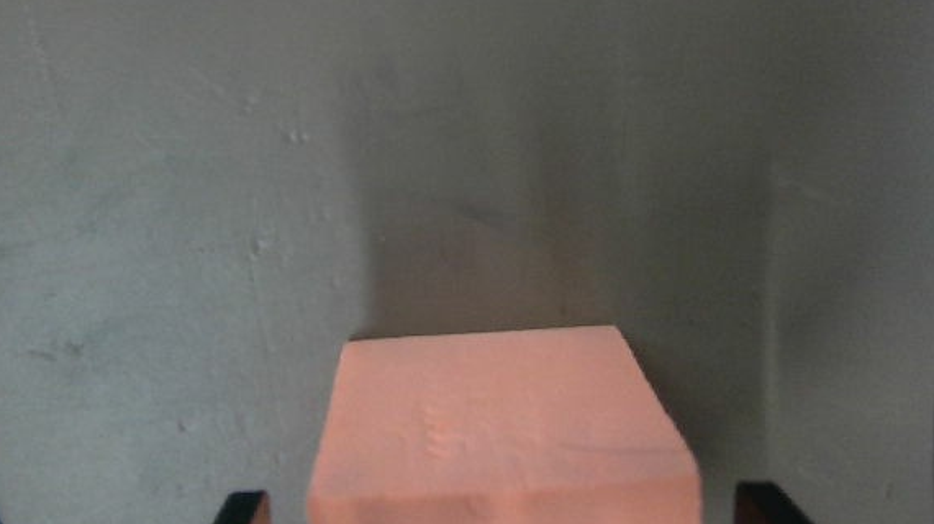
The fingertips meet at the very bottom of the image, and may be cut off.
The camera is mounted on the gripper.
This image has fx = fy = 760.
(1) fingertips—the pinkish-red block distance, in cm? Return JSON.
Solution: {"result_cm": 5}
